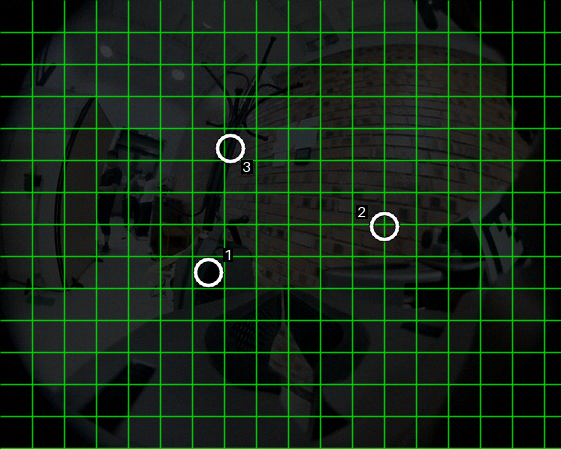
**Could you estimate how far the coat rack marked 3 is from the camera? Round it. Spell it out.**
thirty-five centimetres

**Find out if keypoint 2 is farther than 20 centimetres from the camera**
yes

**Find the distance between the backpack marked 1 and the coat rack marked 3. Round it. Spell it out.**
thirty-five centimetres

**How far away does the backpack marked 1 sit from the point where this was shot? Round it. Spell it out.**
twenty-four centimetres

